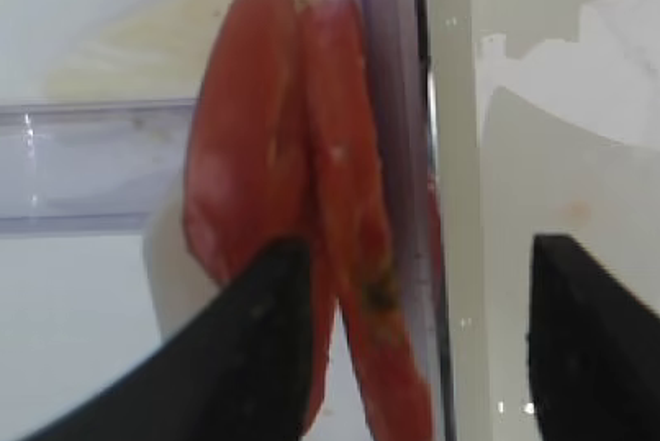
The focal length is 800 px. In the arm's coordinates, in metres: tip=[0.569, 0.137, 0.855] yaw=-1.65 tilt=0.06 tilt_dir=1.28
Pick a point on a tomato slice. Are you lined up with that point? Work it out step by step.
Tomato slice: at (357, 236)
Going straight down, the gripper lands at: (435, 119)
Offset right in the image ≈ -0.011 m
Offset up in the image ≈ 0.001 m
Image right, in the arm's axes = (cos(yaw), sin(yaw)) = (cos(-1.65), sin(-1.65)) = (-0.079, -0.997)
Image up, in the arm's axes = (-sin(yaw), cos(yaw)) = (0.997, -0.079)
Move = offset right * image right + offset up * image up = -0.011 * (-0.079, -0.997) + 0.001 * (0.997, -0.079) = (0.002, 0.011) m
New position = tip + move = (0.569, 0.137) + (0.002, 0.011) = (0.571, 0.148) m
Distance to move = sqrt(0.002^2 + 0.011^2) = 0.011 m
Lined up (within 0.02 m)? 0.011 < 0.02, so yes
